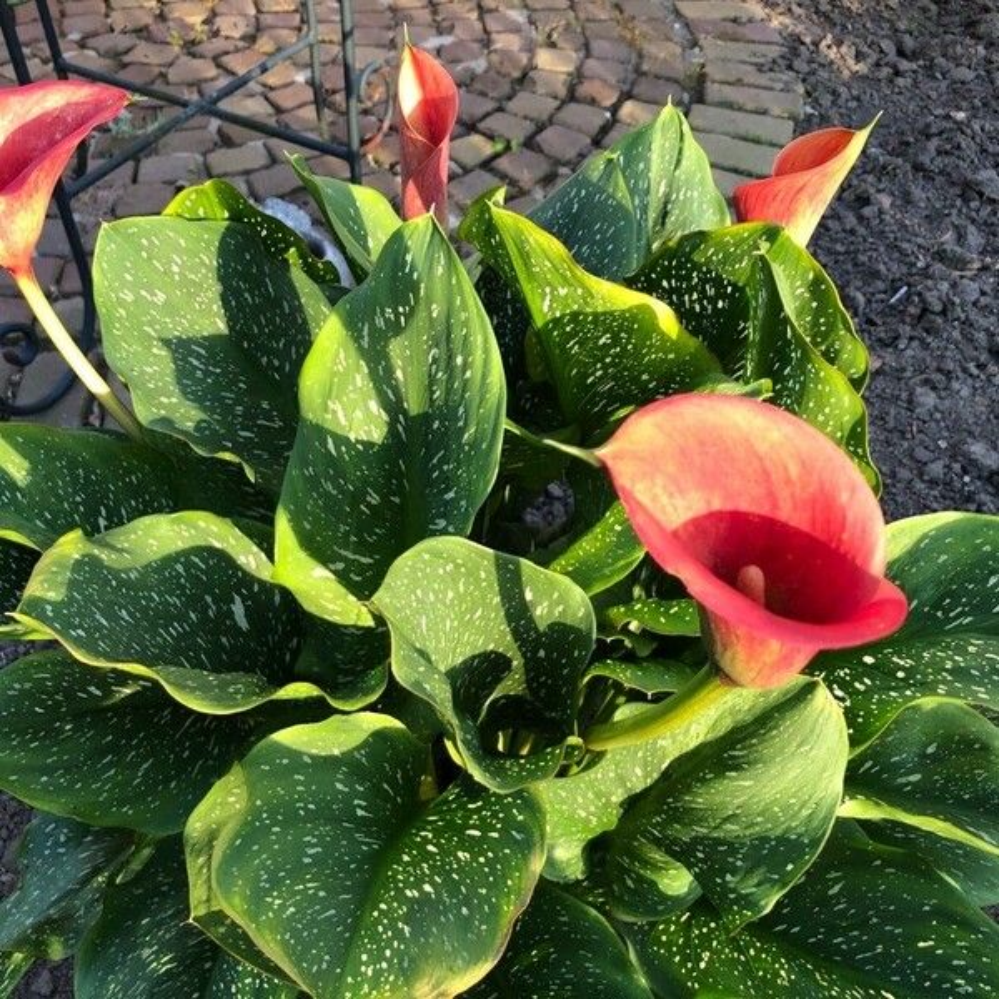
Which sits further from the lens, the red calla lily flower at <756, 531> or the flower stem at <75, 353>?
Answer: The flower stem is further.
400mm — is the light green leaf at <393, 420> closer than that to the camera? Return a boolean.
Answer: False
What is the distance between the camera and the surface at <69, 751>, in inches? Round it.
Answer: About 30in from the camera.
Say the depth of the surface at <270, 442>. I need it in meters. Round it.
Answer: 0.84m from the camera.
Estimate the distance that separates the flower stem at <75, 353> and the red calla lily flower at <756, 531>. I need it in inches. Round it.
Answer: It's about 15in.
